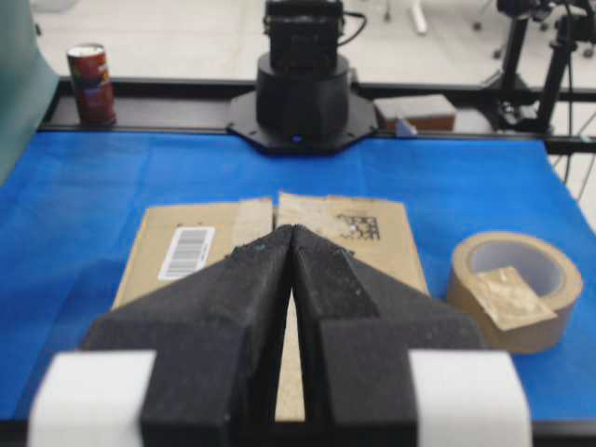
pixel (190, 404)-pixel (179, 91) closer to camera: Pixel (190, 404).
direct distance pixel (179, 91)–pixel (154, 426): 771 millimetres.
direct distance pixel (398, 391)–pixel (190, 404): 22 millimetres.
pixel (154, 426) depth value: 59 millimetres.
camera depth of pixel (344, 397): 62 millimetres.
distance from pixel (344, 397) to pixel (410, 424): 7 millimetres.
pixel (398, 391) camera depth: 62 millimetres.
